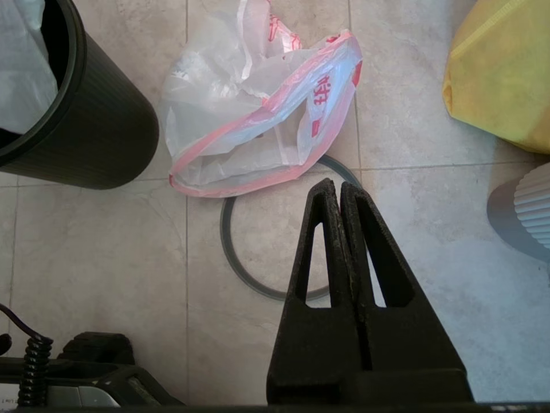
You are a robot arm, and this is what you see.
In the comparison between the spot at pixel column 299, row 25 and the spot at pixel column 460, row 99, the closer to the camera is the spot at pixel column 460, row 99.
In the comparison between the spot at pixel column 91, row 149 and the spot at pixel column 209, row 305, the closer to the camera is the spot at pixel column 91, row 149.
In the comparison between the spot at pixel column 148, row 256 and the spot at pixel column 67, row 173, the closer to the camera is the spot at pixel column 67, row 173.
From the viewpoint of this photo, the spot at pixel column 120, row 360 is 57.9 cm away.
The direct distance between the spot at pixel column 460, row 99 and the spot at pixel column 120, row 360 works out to 67.0 cm.
